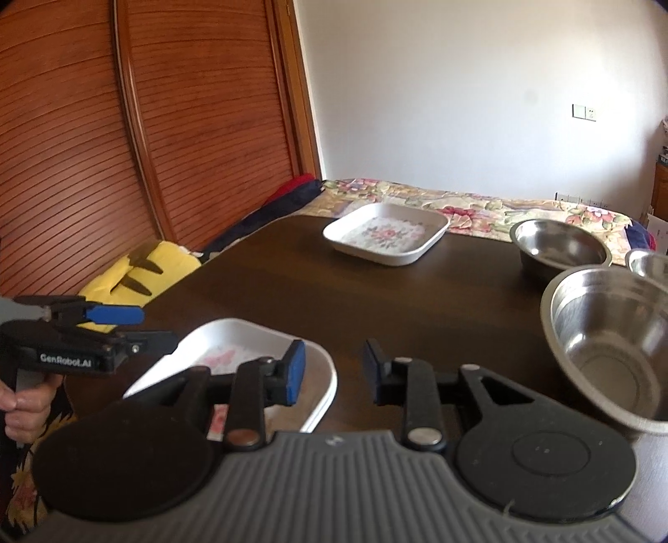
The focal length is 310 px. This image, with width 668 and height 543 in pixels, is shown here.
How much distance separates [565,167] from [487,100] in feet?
2.130

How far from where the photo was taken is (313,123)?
2182 mm

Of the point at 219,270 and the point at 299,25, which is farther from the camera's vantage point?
the point at 299,25

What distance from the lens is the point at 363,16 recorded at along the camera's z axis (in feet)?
5.118

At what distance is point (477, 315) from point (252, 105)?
1133 mm

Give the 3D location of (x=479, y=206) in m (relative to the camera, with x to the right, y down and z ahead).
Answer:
(0.576, -0.279, 1.142)

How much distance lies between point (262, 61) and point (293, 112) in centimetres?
27.9

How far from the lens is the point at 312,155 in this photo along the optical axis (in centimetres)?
224.7

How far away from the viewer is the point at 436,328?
10.36 inches

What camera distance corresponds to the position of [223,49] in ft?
2.756

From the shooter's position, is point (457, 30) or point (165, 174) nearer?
point (165, 174)

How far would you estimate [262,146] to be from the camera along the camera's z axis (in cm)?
113.6

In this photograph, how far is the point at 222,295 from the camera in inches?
14.17

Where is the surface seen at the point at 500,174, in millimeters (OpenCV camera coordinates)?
(1055, -650, 1732)

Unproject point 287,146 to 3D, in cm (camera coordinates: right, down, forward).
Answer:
(-21.4, -56.4, 126.7)

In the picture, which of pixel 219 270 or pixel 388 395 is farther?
pixel 219 270

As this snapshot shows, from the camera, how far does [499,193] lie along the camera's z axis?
1798 mm

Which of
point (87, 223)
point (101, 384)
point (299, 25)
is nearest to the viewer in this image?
point (101, 384)

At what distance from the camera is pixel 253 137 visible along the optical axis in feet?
3.564

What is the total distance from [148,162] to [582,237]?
99.7 centimetres

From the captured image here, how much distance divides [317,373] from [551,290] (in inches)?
7.23

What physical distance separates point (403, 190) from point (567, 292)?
4.088 ft

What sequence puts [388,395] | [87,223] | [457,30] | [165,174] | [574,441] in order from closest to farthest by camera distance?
[574,441], [388,395], [87,223], [165,174], [457,30]
